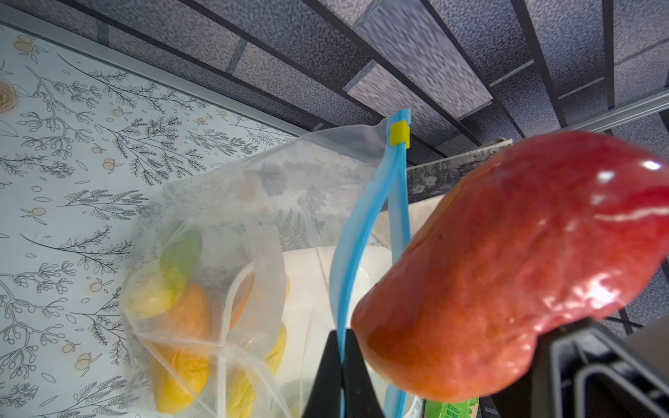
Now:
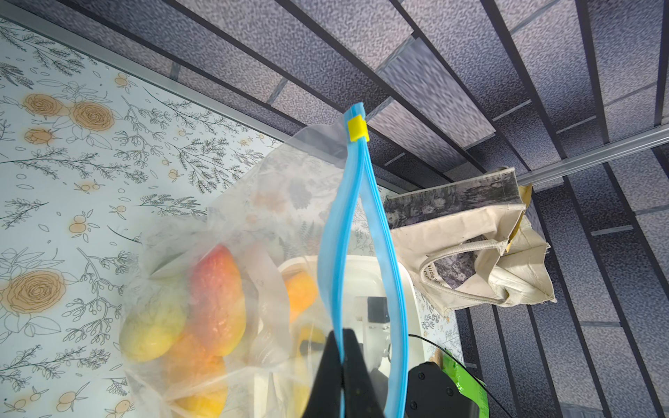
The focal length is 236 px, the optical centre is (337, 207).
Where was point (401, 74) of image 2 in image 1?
[383, 30]
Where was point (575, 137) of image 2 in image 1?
[578, 102]
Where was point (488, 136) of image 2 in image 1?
[484, 105]
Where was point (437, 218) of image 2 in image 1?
[428, 199]
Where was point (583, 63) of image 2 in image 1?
[598, 12]
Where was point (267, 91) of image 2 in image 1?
[225, 56]
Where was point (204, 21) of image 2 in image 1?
out of view
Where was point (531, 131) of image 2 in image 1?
[531, 97]
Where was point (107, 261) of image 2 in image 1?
[24, 277]
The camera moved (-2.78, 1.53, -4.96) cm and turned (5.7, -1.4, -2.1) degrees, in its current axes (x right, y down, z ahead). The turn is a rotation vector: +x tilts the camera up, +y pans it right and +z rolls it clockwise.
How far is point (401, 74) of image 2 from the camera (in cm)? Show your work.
Match in image 1: (383, 30)
Lens distortion: small, but non-square pixels can throw off triangulation
Depth by eye ≈ 41.9 cm
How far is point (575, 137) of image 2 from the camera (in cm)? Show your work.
Match in image 1: (578, 102)
Lens distortion: small
Corrected for the turn = (578, 102) rotated by (-5.7, 1.4, 2.1) degrees = (584, 136)
Shift in x = 584 − 575 = 9 px, too small to triangulate
Depth by eye ≈ 60.0 cm
